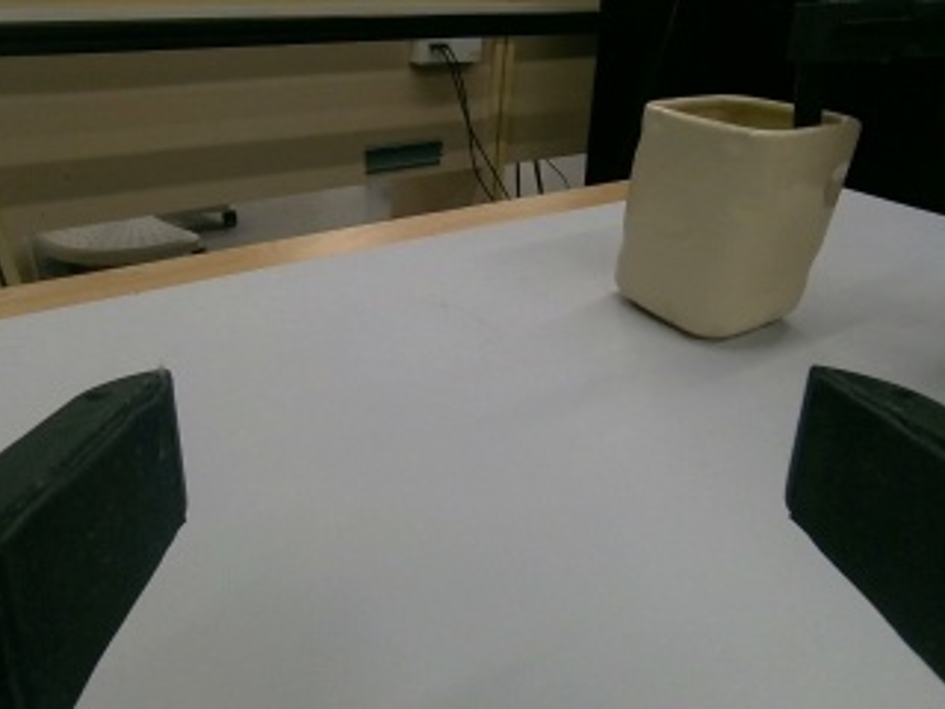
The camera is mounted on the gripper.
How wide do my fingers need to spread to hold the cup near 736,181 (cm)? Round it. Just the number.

9

